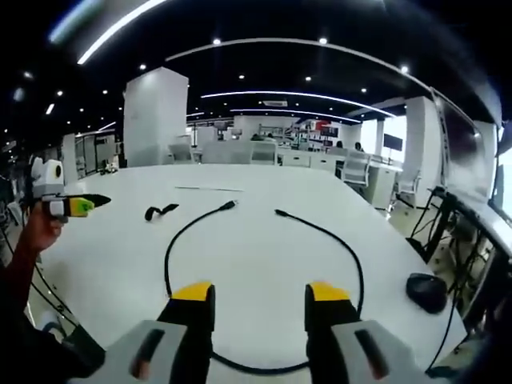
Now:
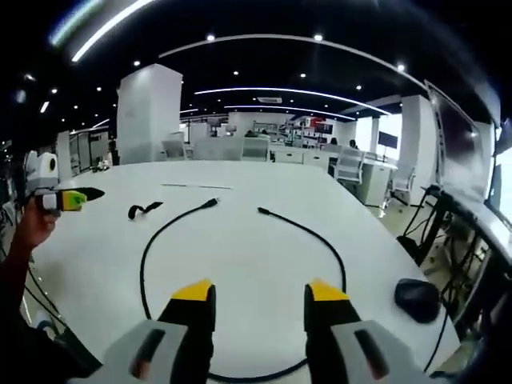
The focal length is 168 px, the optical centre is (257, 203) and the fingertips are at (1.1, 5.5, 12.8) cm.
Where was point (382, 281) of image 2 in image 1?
[394, 276]
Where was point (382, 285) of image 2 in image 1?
[393, 280]
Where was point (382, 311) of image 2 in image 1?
[394, 303]
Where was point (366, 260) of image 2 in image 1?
[379, 257]
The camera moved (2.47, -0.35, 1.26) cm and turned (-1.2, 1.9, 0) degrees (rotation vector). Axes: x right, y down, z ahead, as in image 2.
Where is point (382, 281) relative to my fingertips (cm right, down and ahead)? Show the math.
Match in image 1: (394, 276)
Lens distortion: too large to triangulate
Depth by eye ≈ 19.0 cm
Right of the camera ≈ 19.7 cm
Down from the camera ≈ 12.3 cm
Offset = (right, down, depth) − fingertips = (19.7, 12.3, 19.0) − (1.1, 5.5, 12.8) = (18.6, 6.8, 6.2) cm
Between the fingers? no
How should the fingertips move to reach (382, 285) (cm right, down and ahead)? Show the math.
Match in image 1: (393, 280)
Lens distortion: too large to triangulate
Depth by eye ≈ 18.3 cm
Right of the camera ≈ 19.1 cm
Down from the camera ≈ 12.5 cm
Offset = (right, down, depth) − fingertips = (19.1, 12.5, 18.3) − (1.1, 5.5, 12.8) = (18.0, 7.0, 5.5) cm
Between the fingers? no
